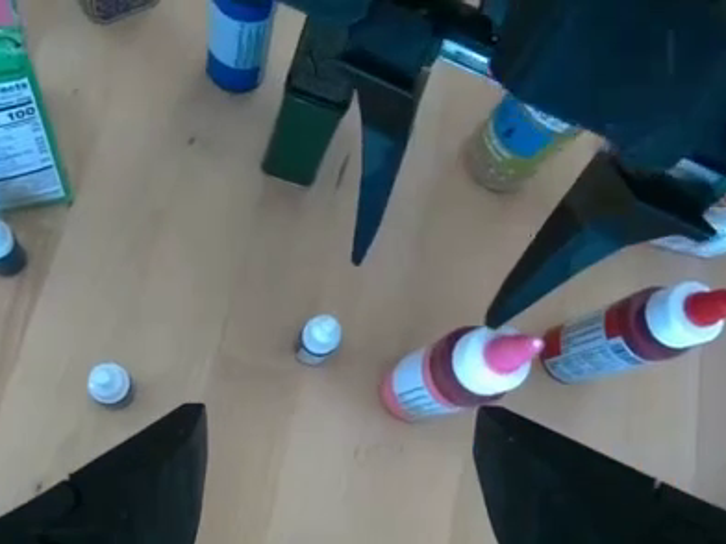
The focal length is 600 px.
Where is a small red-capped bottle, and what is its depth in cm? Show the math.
Position in the image: (658, 322)
Edges: (636, 292), (659, 359)
Apparent size = √((659 - 636)² + (359 - 292)²) = 71 px
Actual size ≈ 3.2 cm
Distance = focal length · actual size / apparent size = 600 · 3.2 / 71 = 27.0 cm
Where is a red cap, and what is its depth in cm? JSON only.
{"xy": [715, 304], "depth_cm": 24.6}
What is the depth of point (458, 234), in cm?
35.6
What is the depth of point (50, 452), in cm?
29.1
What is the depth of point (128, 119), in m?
0.338
